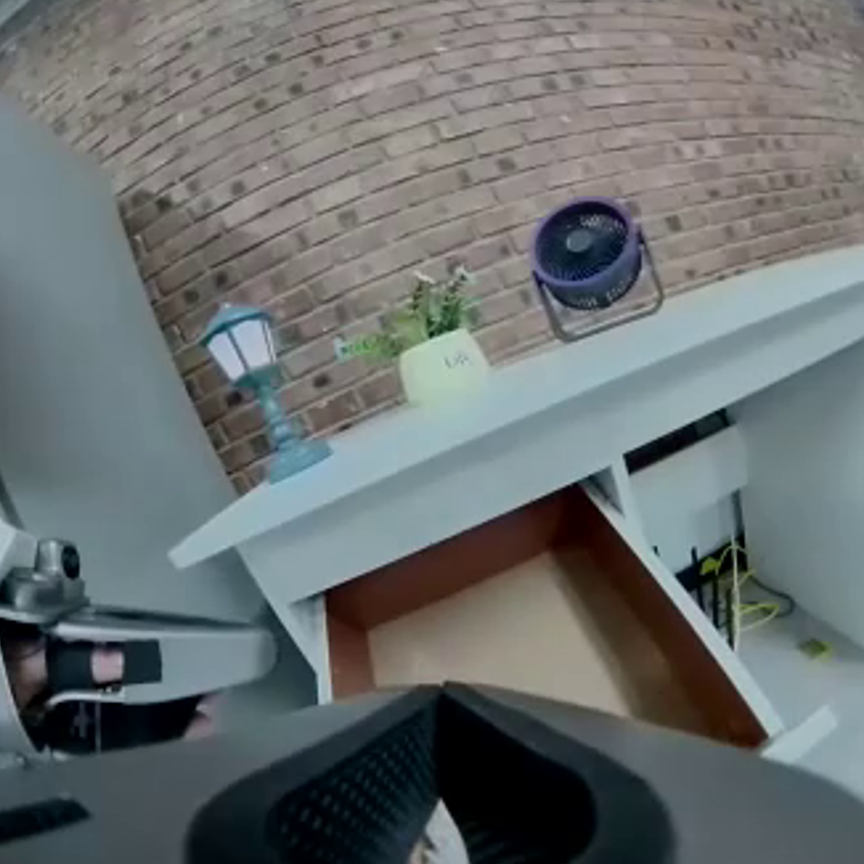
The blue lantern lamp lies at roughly 34.0 cm from the camera.
